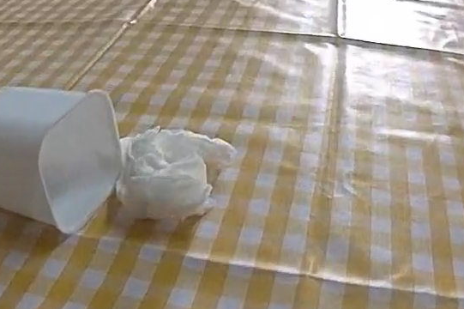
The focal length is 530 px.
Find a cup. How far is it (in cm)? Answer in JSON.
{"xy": [46, 161], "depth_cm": 23.6}
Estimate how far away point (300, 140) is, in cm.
31.5
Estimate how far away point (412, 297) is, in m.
0.21
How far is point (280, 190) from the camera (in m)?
0.28
